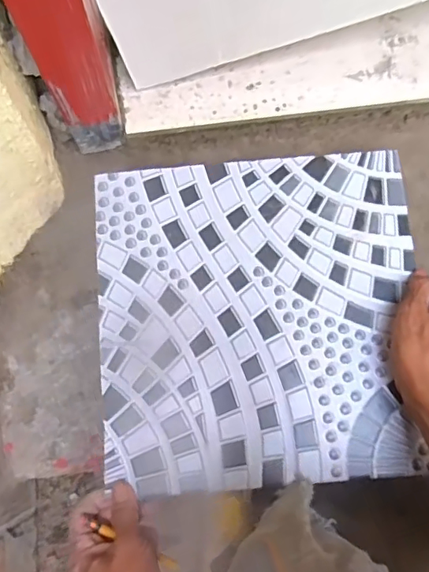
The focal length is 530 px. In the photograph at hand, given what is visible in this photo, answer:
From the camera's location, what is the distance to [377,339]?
0.51 meters

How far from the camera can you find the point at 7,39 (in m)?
0.41

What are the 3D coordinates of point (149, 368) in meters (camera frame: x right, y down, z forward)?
(-0.062, 0.078, 0.504)

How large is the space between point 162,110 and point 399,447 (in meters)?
0.39

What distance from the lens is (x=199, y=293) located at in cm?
52.0

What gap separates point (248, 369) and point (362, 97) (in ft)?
0.97

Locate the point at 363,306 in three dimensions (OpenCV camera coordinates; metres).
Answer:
(0.146, 0.020, 0.520)

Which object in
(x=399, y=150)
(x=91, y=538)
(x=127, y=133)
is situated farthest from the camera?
(x=399, y=150)

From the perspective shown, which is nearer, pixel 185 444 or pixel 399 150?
pixel 185 444

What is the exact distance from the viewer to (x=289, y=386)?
505mm

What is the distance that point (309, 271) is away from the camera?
0.53 meters

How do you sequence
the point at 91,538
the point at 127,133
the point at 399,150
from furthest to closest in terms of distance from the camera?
1. the point at 399,150
2. the point at 127,133
3. the point at 91,538

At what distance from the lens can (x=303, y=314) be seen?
20.40 inches

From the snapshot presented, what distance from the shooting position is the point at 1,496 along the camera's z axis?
1.702 ft

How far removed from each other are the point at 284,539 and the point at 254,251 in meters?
0.26

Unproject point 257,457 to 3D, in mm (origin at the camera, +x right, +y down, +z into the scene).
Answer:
(40, 157, 488)

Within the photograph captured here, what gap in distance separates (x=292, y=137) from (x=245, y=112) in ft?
0.26

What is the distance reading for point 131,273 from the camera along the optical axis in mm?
522

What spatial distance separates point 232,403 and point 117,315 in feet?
0.46

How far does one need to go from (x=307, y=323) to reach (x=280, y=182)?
149mm

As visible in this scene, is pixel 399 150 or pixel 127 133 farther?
pixel 399 150

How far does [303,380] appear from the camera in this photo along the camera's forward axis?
50.6 cm

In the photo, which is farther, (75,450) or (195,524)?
(195,524)
